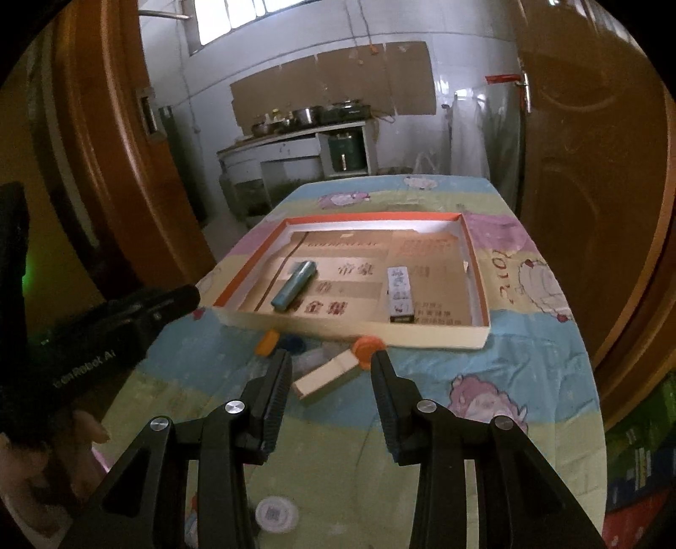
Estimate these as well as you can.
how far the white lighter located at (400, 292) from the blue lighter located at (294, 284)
0.129 m.
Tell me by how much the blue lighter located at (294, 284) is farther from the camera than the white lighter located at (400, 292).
0.046 m.
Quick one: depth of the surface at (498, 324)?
0.227 m.
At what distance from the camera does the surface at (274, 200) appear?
2.006 m.
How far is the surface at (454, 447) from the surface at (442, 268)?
0.275 m.
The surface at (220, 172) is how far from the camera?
2.386 m.
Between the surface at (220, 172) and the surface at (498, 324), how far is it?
2.853 m.
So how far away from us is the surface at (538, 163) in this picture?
0.676 m.
